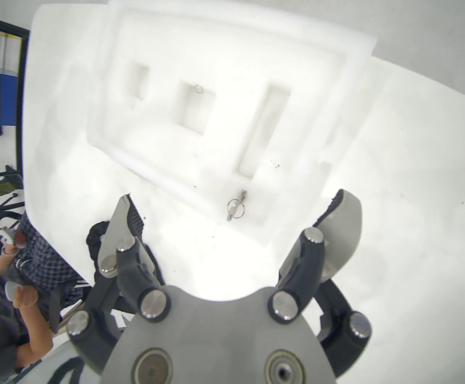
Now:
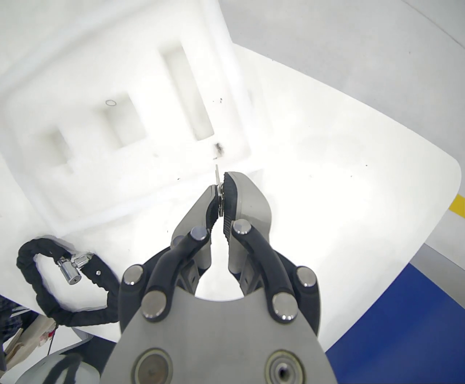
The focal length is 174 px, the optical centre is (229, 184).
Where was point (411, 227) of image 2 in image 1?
out of view
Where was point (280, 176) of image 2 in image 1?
[354, 191]
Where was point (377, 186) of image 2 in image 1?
out of view
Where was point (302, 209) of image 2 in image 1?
[383, 241]
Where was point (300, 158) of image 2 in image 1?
[387, 169]
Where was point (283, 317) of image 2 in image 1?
on the gripper
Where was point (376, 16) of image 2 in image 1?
out of view
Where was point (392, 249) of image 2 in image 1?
out of view
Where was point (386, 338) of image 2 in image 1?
out of view
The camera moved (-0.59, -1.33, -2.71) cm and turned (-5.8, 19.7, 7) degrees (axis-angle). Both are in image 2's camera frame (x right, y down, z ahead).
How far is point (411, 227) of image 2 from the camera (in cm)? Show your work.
Same point in image 1: out of view, so can't triangulate
Estimated depth: about 26.3 cm
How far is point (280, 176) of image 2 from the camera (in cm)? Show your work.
Same point in image 1: (354, 191)
Lens distortion: too large to triangulate
Estimated depth: about 24.2 cm
